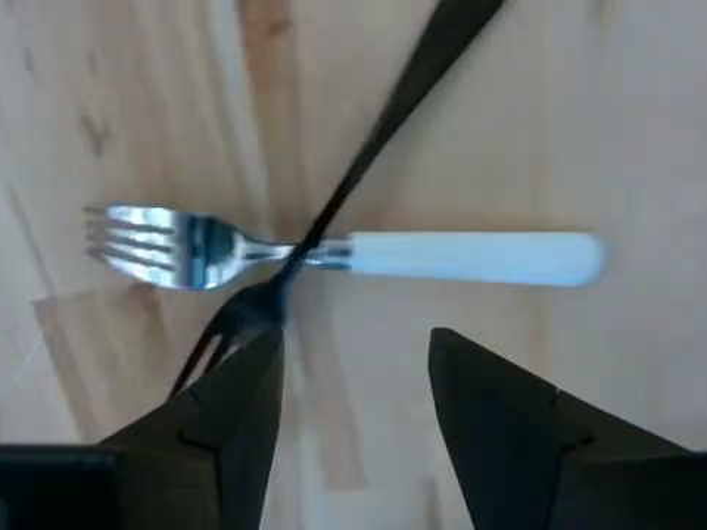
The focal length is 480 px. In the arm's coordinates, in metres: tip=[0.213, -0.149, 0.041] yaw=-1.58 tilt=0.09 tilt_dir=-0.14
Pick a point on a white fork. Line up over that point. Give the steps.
White fork: at (346, 253)
Going straight down, the gripper lands at: (348, 285)
Gap right in the image ≈ -0.001 m
Gap up in the image ≈ 0.013 m
Image right, in the arm's axes = (cos(yaw), sin(yaw)) = (cos(-1.58), sin(-1.58)) = (-0.009, -1.000)
Image up, in the arm's axes = (-sin(yaw), cos(yaw)) = (1.000, -0.009)
Move = gap right · image right + gap up · image up = -0.001 · (-0.009, -1.000) + 0.013 · (1.000, -0.009) = (0.013, 0.001) m
Goal = tip + move = (0.213, -0.149) + (0.013, 0.001) = (0.226, -0.148) m
Distance to move = √(0.013² + 0.001²) = 0.013 m
Already lined up (within 0.02 m)? 0.013 < 0.02, so yes
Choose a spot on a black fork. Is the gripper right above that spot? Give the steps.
Black fork: at (401, 103)
Going straight down, the gripper lands at: (348, 285)
Gap right in the image ≈ 0.015 m
Gap up in the image ≈ 0.058 m
Image right, in the arm's axes = (cos(yaw), sin(yaw)) = (cos(-1.58), sin(-1.58)) = (-0.009, -1.000)
Image up, in the arm's axes = (-sin(yaw), cos(yaw)) = (1.000, -0.009)
Move = gap right · image right + gap up · image up = 0.015 · (-0.009, -1.000) + 0.058 · (1.000, -0.009) = (0.058, -0.016) m
Goal = tip + move = (0.213, -0.149) + (0.058, -0.016) = (0.271, -0.165) m
Distance to move = √(0.058² + (-0.016)²) = 0.060 m
Lined up (within 0.02 m)? 0.060 ≥ 0.02, so no
